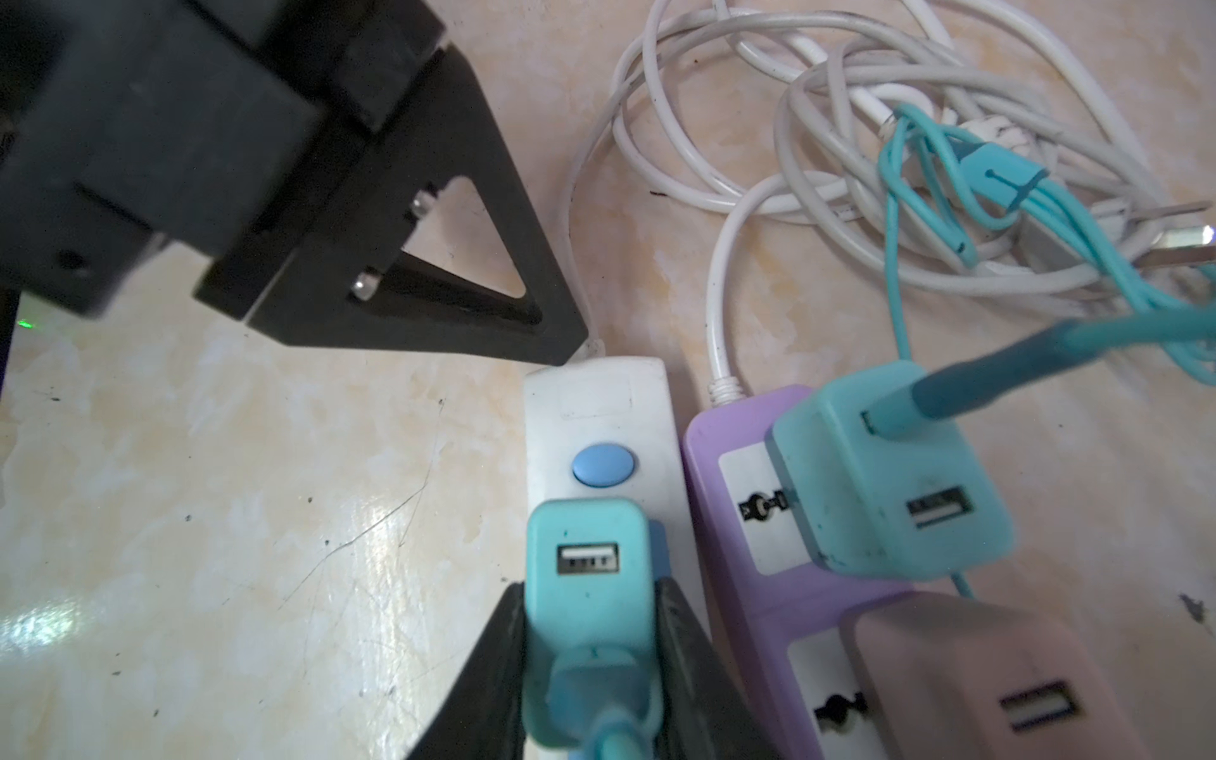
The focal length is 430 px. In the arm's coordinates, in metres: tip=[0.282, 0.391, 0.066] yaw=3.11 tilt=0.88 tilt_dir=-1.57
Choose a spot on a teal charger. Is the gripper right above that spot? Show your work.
Teal charger: pixel (586, 559)
Spot straight below the gripper: (585, 604)
Error right in the image ≈ 0.001 m
Error up in the image ≈ 0.008 m
Image right, in the arm's axes = (cos(yaw), sin(yaw)) = (cos(3.11), sin(3.11)) = (-1.000, 0.032)
Image up, in the arm's axes = (-sin(yaw), cos(yaw)) = (-0.032, -1.000)
Move = error right * image right + error up * image up = 0.001 * (-1.000, 0.032) + 0.008 * (-0.032, -1.000) = (-0.001, -0.008) m
Target = tip + move = (0.282, 0.391) + (-0.001, -0.008) = (0.281, 0.383) m
Distance to move = sqrt((-0.001)^2 + (-0.008)^2) = 0.008 m
Lined up (within 0.02 m)? 0.008 < 0.02, so yes
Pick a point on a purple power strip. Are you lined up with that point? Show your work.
Purple power strip: pixel (711, 434)
Spot straight below the gripper: (585, 604)
Error right in the image ≈ 0.040 m
Error up in the image ≈ 0.042 m
Image right, in the arm's axes = (cos(yaw), sin(yaw)) = (cos(3.11), sin(3.11)) = (-1.000, 0.032)
Image up, in the arm's axes = (-sin(yaw), cos(yaw)) = (-0.032, -1.000)
Move = error right * image right + error up * image up = 0.040 * (-1.000, 0.032) + 0.042 * (-0.032, -1.000) = (-0.041, -0.041) m
Target = tip + move = (0.282, 0.391) + (-0.041, -0.041) = (0.241, 0.350) m
Distance to move = sqrt((-0.041)^2 + (-0.041)^2) = 0.058 m
Lined up (within 0.02 m)? 0.058 >= 0.02, so no
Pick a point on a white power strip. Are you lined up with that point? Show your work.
White power strip: pixel (599, 407)
Spot straight below the gripper: (585, 604)
Error right in the image ≈ 0.003 m
Error up in the image ≈ 0.052 m
Image right, in the arm's axes = (cos(yaw), sin(yaw)) = (cos(3.11), sin(3.11)) = (-1.000, 0.032)
Image up, in the arm's axes = (-sin(yaw), cos(yaw)) = (-0.032, -1.000)
Move = error right * image right + error up * image up = 0.003 * (-1.000, 0.032) + 0.052 * (-0.032, -1.000) = (-0.005, -0.052) m
Target = tip + move = (0.282, 0.391) + (-0.005, -0.052) = (0.277, 0.339) m
Distance to move = sqrt((-0.005)^2 + (-0.052)^2) = 0.052 m
Lined up (within 0.02 m)? 0.052 >= 0.02, so no
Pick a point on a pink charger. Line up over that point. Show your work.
Pink charger: pixel (974, 684)
Spot straight below the gripper: (585, 604)
Error right in the image ≈ 0.067 m
Error up in the image ≈ -0.011 m
Image right, in the arm's axes = (cos(yaw), sin(yaw)) = (cos(3.11), sin(3.11)) = (-1.000, 0.032)
Image up, in the arm's axes = (-sin(yaw), cos(yaw)) = (-0.032, -1.000)
Move = error right * image right + error up * image up = 0.067 * (-1.000, 0.032) + (-0.011) * (-0.032, -1.000) = (-0.067, 0.013) m
Target = tip + move = (0.282, 0.391) + (-0.067, 0.013) = (0.215, 0.404) m
Distance to move = sqrt((-0.067)^2 + 0.013^2) = 0.068 m
Lined up already (within 0.02 m)? 0.068 >= 0.02, so no
